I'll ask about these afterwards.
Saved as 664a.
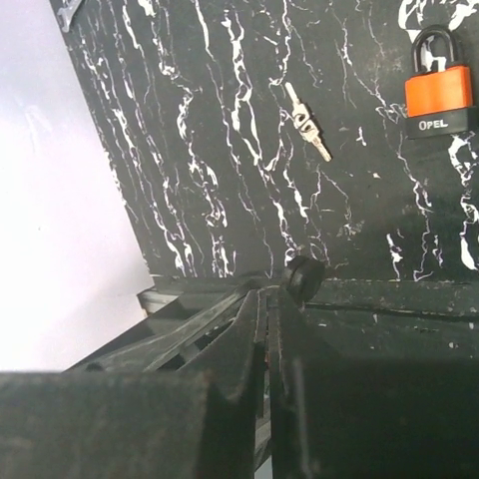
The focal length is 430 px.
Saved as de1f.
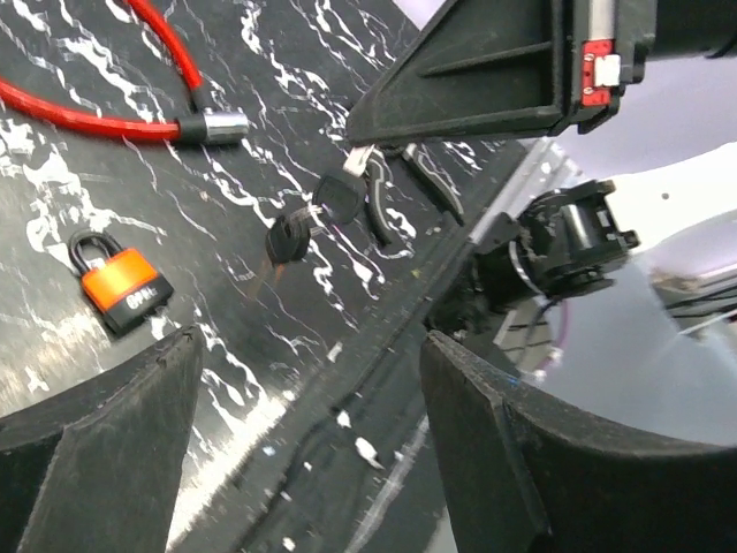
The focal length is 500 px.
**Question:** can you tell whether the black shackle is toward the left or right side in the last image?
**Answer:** left

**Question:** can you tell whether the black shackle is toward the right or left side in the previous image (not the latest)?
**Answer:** right

